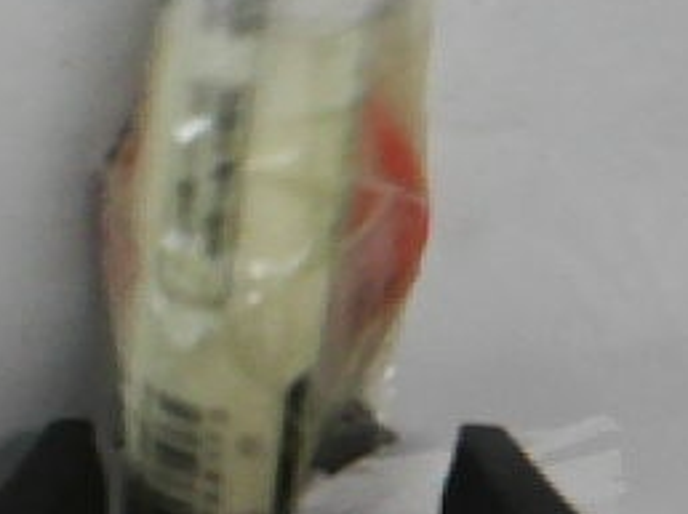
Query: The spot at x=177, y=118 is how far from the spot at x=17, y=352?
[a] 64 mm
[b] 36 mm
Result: b
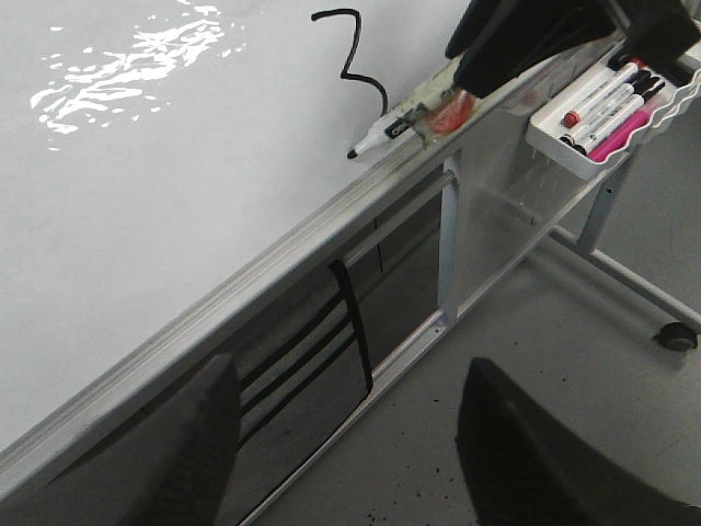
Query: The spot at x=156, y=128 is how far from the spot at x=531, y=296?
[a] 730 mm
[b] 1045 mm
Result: b
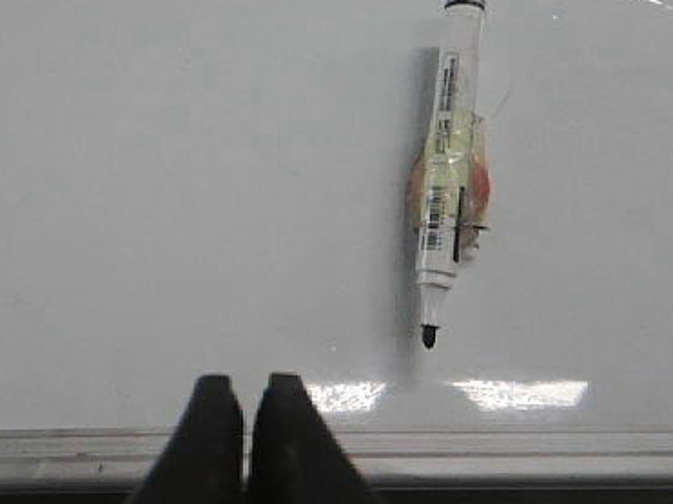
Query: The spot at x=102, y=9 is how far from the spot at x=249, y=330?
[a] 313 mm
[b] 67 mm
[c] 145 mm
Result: c
